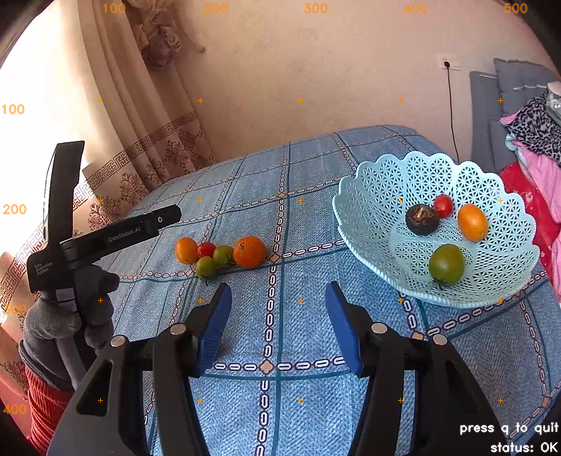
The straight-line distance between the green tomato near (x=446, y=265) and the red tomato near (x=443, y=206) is 9.7 cm.
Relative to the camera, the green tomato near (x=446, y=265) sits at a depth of 13.3 cm.
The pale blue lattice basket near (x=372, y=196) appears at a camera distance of 23.1 cm.
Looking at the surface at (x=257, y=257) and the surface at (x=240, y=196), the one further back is the surface at (x=240, y=196).
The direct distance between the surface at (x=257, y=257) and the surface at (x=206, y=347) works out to 16.8 cm.
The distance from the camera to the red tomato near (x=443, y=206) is 19.2 cm.
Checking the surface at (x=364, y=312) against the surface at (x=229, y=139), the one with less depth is the surface at (x=364, y=312).
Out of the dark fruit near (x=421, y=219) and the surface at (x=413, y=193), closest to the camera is the dark fruit near (x=421, y=219).
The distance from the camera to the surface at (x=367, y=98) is 93.7 cm.
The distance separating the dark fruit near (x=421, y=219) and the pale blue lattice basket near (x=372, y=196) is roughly 6.7 cm.
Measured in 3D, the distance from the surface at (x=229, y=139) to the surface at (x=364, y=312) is 127.1 cm.
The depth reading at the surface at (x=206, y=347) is 7.6 cm.
